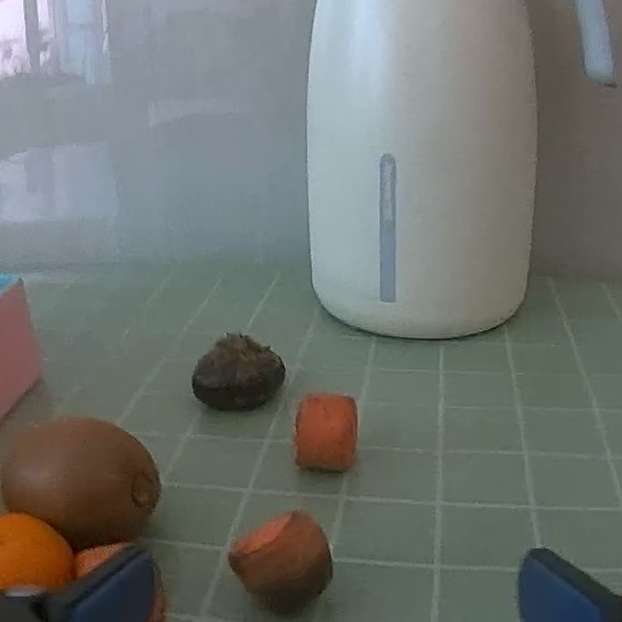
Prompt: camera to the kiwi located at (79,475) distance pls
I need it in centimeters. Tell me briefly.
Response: That's 21.4 cm.

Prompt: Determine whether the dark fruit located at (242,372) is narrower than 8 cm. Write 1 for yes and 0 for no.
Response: 1

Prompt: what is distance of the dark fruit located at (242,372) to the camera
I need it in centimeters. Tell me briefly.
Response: Its depth is about 30.8 cm.

